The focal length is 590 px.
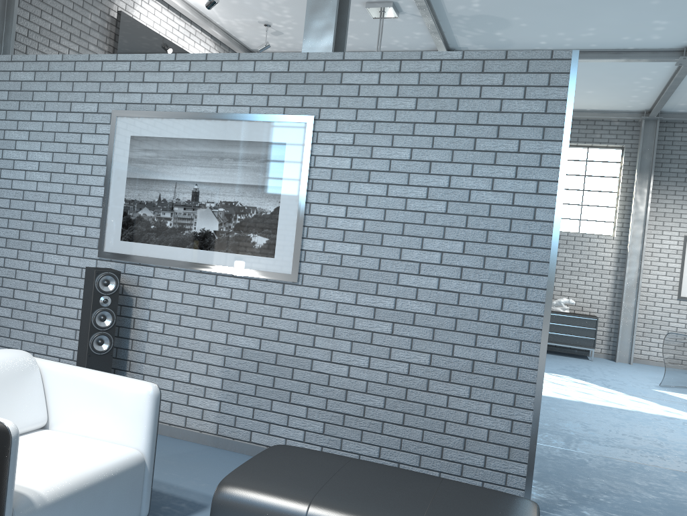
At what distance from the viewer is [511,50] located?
7369 millimetres

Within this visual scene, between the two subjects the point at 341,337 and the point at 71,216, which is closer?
the point at 341,337

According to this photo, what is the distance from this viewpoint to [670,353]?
774 cm

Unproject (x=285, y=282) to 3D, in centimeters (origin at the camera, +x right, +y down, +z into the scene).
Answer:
(-36, 15, 364)

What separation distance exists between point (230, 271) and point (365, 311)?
0.91 metres

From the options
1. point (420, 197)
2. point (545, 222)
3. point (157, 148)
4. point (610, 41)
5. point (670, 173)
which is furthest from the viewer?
point (670, 173)

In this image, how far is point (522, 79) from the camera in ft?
10.6

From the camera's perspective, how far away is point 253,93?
374 centimetres

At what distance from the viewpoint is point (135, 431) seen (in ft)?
8.50

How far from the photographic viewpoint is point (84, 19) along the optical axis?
5.78 meters

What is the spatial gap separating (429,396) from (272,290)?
1.14 metres

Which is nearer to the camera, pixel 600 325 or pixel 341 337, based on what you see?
pixel 341 337

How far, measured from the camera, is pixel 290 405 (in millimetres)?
3617

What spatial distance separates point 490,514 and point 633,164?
8790 mm

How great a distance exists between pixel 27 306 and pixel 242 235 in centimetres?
181

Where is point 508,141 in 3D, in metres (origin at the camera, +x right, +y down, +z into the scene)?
(0.90, -0.63, 3.24)

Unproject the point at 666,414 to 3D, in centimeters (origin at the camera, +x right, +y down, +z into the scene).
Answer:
(328, 159, 605)

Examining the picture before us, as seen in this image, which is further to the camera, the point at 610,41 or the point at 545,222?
the point at 610,41

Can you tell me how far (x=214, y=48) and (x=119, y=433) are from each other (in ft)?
21.2

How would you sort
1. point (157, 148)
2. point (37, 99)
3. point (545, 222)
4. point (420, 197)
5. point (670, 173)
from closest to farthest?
point (545, 222) < point (420, 197) < point (157, 148) < point (37, 99) < point (670, 173)

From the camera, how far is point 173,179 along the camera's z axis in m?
3.90

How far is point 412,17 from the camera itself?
6676 mm

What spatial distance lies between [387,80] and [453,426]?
2.00 metres
